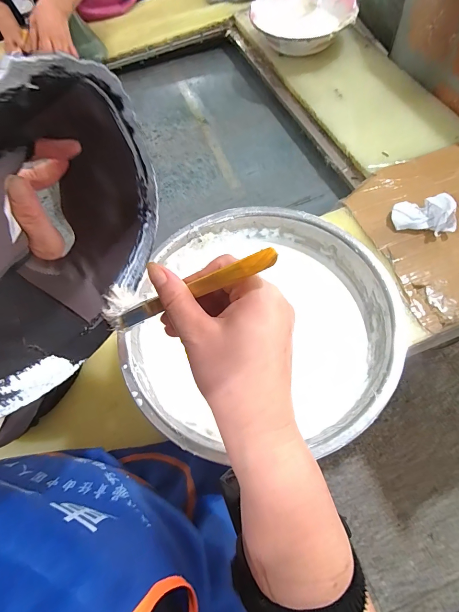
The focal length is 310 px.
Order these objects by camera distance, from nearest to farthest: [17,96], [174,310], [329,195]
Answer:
1. [17,96]
2. [174,310]
3. [329,195]

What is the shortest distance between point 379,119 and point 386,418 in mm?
957

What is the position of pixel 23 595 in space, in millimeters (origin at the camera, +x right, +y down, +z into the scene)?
(-104, 147, 155)

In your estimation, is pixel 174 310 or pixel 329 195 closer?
pixel 174 310

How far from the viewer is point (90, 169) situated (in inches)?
10.25

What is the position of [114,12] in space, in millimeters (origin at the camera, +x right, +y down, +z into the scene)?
(-356, -910, 1004)

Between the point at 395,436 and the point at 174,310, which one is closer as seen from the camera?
the point at 174,310

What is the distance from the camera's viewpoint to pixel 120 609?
0.162m

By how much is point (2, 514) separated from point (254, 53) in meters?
1.082

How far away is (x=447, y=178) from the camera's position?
0.573 meters

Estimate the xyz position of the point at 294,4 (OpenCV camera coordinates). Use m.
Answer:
(0.168, -0.771, 0.822)

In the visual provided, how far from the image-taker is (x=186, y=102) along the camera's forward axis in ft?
2.854

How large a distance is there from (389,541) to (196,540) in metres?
1.004

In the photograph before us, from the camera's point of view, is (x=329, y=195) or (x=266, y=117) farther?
(x=266, y=117)

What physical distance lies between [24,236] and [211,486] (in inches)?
12.88

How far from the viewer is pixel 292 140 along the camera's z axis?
2.486 ft

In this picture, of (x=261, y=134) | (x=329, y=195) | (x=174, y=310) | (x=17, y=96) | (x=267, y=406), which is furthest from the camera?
(x=261, y=134)

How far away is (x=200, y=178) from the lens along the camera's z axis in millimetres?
732

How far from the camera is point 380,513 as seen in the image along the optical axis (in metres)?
1.002

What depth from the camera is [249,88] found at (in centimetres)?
85.7

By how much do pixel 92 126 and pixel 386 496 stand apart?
4.151 feet

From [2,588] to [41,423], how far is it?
317 millimetres

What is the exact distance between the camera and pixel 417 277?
0.494 m
